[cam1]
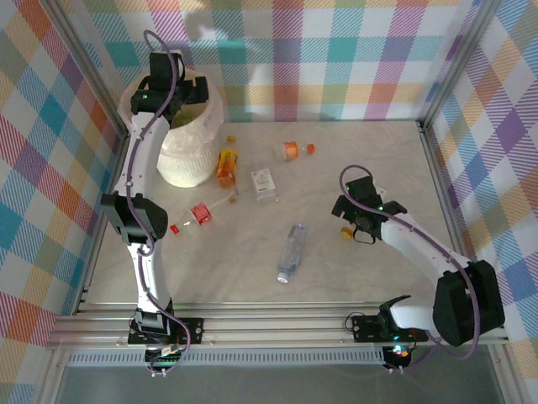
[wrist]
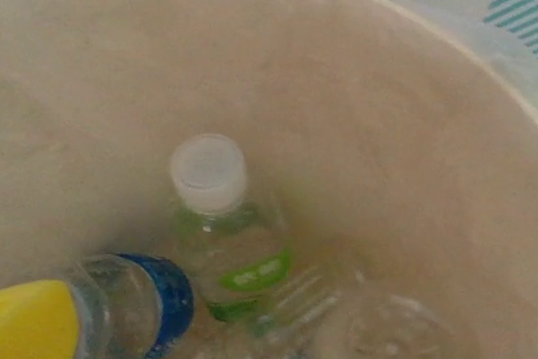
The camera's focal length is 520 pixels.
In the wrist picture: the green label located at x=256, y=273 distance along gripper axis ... 13.9 cm
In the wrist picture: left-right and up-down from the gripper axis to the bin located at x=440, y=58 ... right 3.4 cm, up 1.9 cm
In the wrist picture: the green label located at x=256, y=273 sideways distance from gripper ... left 3.8 cm
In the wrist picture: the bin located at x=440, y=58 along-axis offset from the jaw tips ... 8.0 cm
